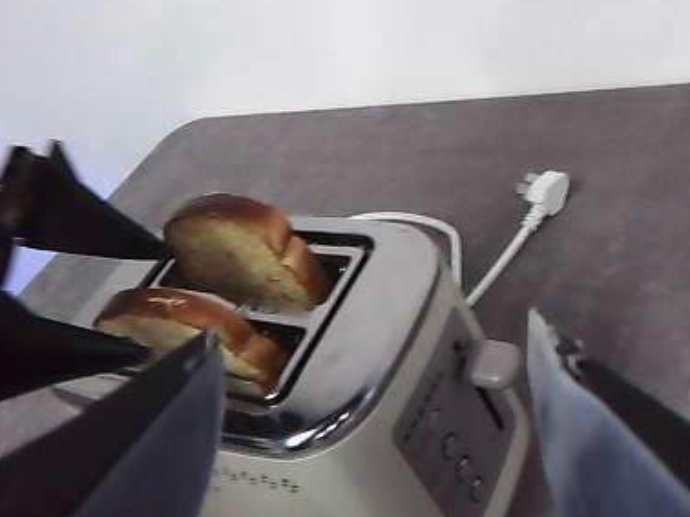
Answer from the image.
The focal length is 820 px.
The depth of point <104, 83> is 1175 millimetres.
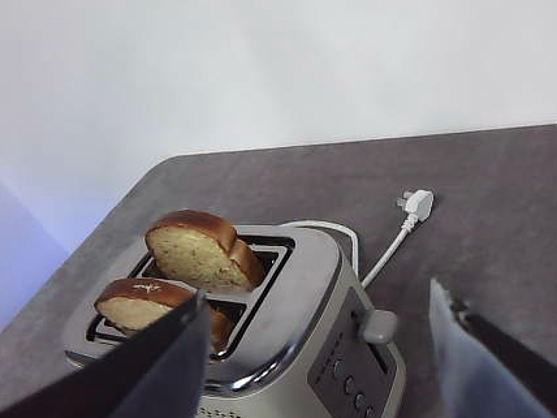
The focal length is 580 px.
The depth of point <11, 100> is 1278 millimetres.
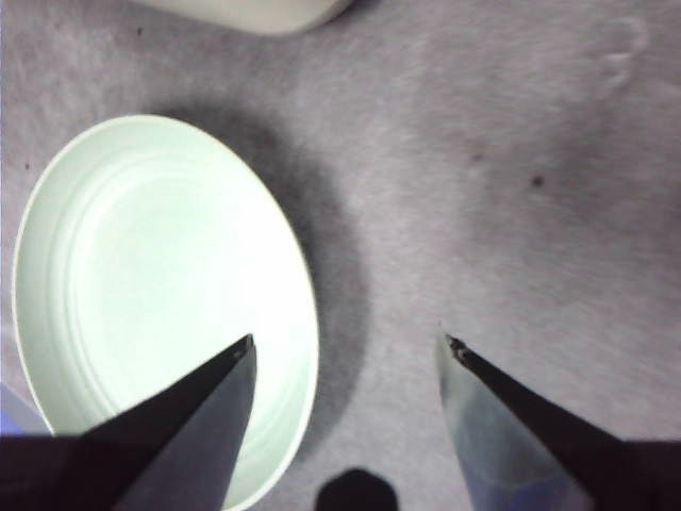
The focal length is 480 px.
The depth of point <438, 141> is 195 millimetres.
